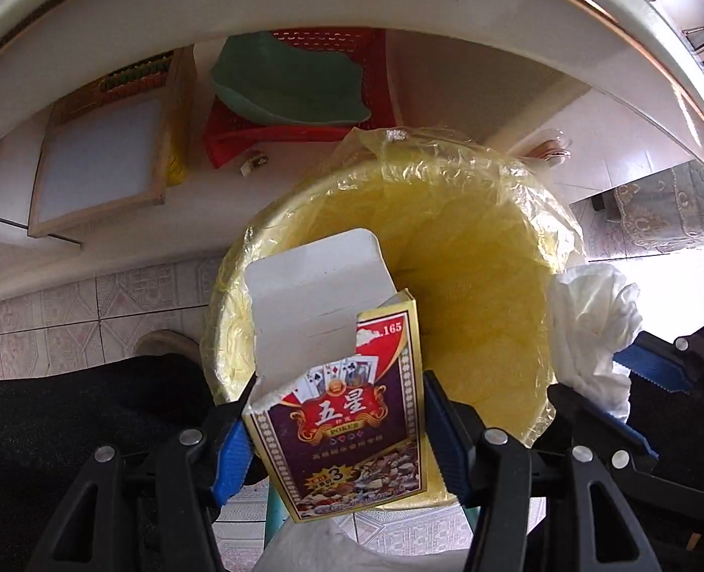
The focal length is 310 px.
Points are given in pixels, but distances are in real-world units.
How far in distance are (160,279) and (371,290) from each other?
0.46m

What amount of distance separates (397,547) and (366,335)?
2.470 ft

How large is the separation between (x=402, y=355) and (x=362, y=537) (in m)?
0.69

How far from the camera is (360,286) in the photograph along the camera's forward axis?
0.328ft

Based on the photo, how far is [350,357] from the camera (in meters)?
0.09

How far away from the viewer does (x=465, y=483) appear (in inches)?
2.42

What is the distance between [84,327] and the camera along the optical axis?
1.304 feet

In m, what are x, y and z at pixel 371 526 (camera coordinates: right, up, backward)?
(0.047, -0.520, -0.524)

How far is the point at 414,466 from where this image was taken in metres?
0.10

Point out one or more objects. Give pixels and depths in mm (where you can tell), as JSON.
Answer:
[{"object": "red basket", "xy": [271, 129]}, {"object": "crumpled white tissue", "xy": [589, 322]}, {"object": "framed white board", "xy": [99, 155]}, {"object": "card box", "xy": [347, 427], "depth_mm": 90}, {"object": "yellow-lined bin", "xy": [473, 281]}, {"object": "desk", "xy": [573, 3]}]

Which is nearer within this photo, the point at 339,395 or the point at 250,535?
the point at 339,395

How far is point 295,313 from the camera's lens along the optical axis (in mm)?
98

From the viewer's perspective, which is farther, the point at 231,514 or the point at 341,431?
the point at 231,514

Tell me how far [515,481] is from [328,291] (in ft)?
0.26

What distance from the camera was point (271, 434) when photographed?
0.09m

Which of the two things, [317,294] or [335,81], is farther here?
[335,81]

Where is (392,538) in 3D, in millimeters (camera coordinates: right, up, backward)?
(99, -574, -530)

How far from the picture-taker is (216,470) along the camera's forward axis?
0.06 m
